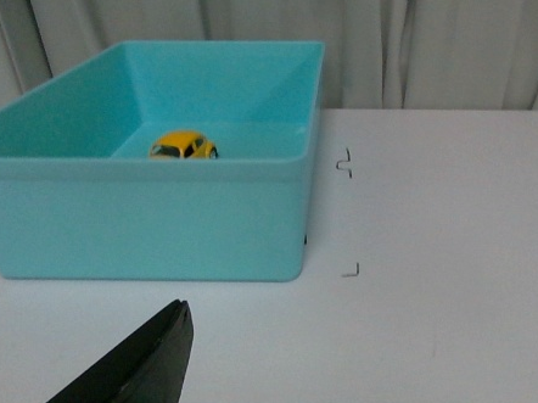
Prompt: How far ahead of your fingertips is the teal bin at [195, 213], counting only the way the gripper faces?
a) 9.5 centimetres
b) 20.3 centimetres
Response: b) 20.3 centimetres

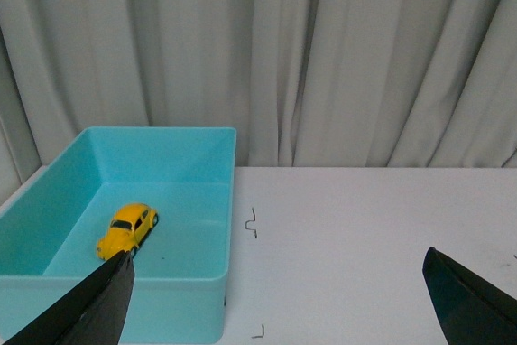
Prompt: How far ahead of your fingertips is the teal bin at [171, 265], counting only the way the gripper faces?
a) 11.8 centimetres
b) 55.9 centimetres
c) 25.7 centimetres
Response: c) 25.7 centimetres

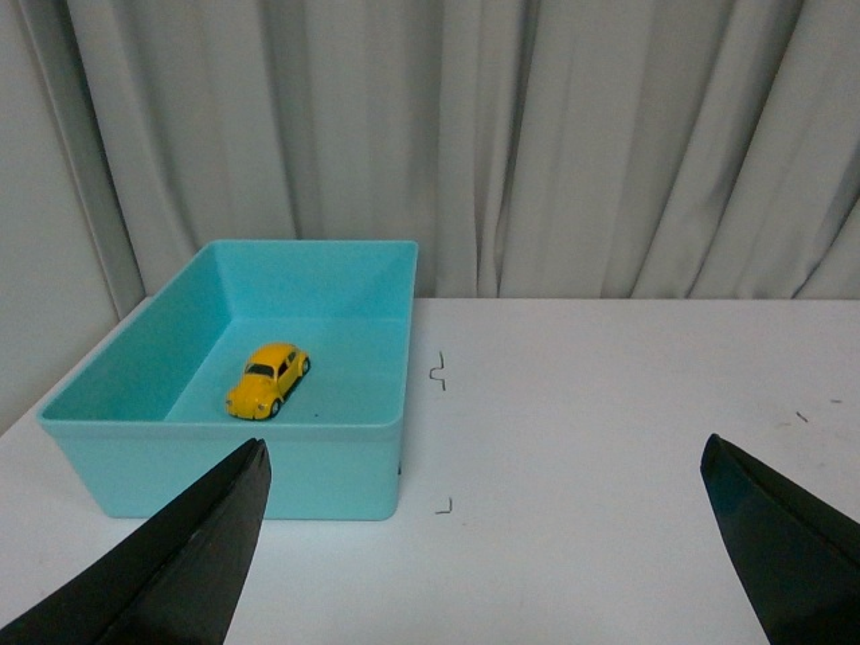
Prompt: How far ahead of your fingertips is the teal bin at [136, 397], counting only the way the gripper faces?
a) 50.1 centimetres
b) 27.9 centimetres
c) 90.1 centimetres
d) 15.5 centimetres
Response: b) 27.9 centimetres

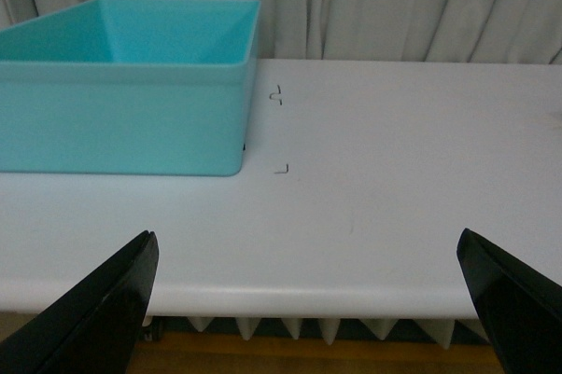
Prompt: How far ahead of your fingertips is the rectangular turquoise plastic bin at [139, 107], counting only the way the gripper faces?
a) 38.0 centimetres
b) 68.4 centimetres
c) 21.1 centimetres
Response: c) 21.1 centimetres

